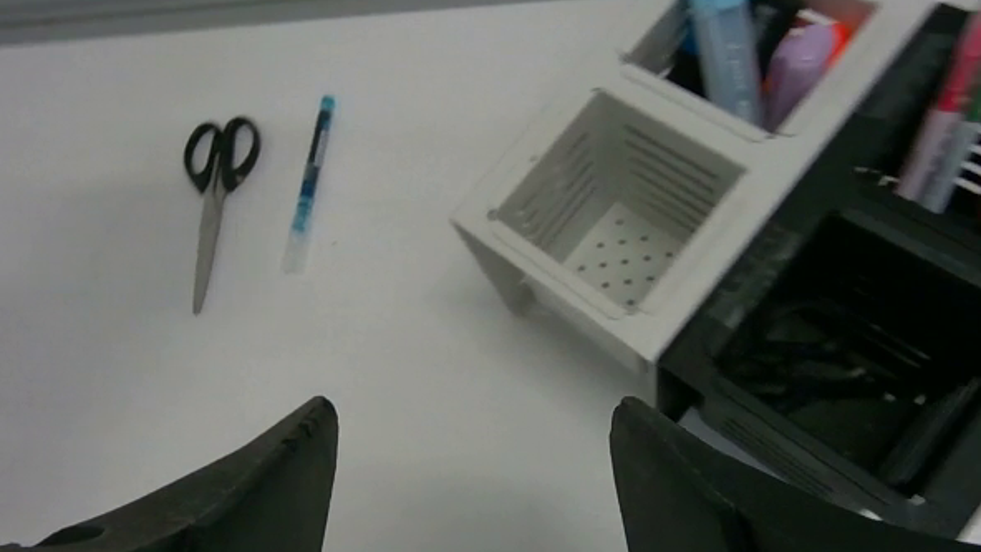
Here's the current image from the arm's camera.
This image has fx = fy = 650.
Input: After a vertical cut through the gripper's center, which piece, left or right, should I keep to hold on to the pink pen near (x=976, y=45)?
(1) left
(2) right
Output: (2) right
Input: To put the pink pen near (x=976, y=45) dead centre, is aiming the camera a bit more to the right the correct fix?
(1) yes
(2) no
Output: (1) yes
